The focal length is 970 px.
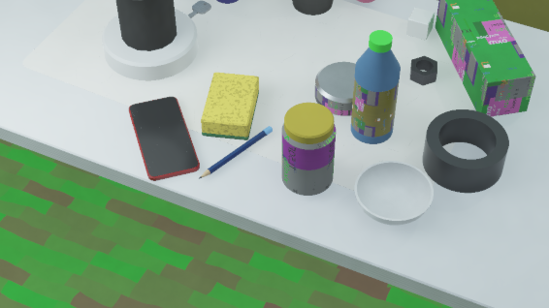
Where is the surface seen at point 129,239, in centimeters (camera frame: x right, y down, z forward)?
(-31.6, 18.7, 213.0)

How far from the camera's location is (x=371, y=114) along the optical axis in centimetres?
130.3

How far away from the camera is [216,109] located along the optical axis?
134.7 centimetres

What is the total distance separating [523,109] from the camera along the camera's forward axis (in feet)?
4.536

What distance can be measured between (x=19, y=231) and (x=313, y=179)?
1092 millimetres

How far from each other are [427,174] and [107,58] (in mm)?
502

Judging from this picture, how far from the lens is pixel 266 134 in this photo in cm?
135.0

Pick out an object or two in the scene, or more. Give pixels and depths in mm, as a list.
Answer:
- sponge (230,106): 1352 mm
- nut (425,66): 1440 mm
- phone (163,138): 1342 mm

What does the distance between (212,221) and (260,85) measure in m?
0.788

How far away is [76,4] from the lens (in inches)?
61.18

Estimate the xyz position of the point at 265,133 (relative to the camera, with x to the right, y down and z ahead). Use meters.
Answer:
(-0.013, -0.029, 1.349)

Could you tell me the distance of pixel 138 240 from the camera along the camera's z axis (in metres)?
2.128

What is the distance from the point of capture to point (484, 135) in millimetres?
1316

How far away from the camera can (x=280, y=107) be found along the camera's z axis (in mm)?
1394

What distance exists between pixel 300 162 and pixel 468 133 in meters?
0.259
